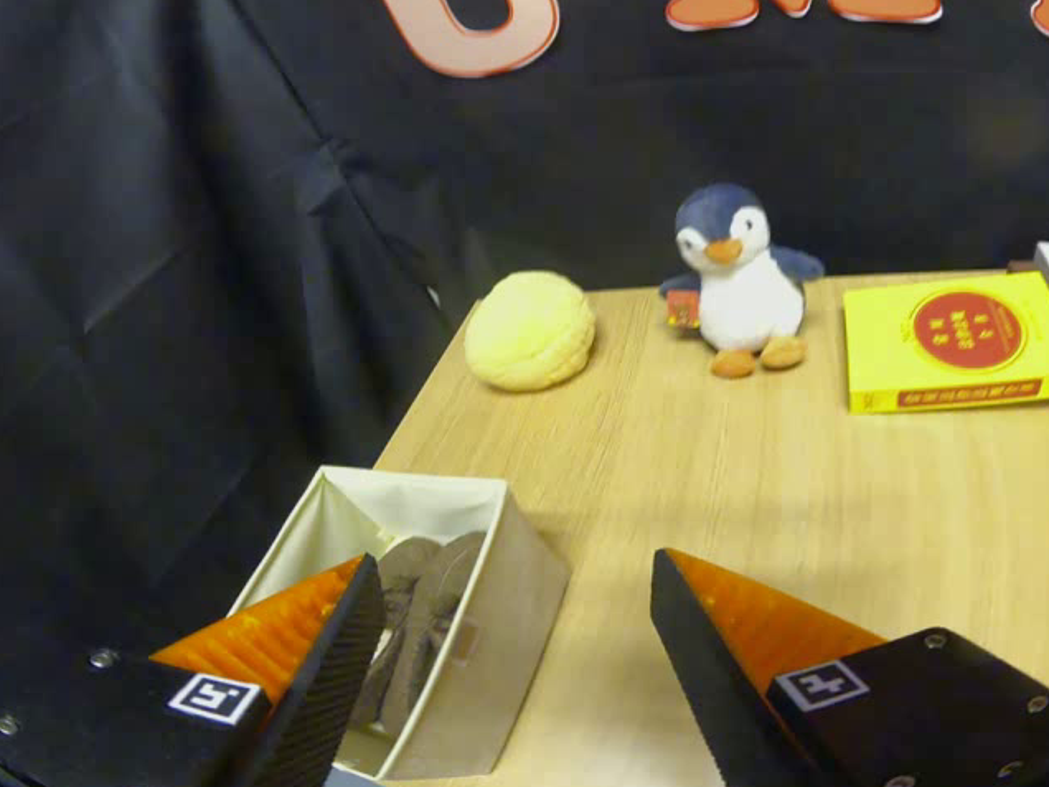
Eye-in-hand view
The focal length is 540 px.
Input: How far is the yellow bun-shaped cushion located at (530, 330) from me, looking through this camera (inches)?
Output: 25.0 in
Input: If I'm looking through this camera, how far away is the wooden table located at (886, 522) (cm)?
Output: 36.5 cm
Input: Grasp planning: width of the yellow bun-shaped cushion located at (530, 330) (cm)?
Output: 16.2 cm
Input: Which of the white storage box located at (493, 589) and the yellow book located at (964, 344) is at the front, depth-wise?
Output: the white storage box
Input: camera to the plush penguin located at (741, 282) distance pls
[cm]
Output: 54.0 cm
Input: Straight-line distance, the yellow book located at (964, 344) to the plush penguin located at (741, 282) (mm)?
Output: 263 mm
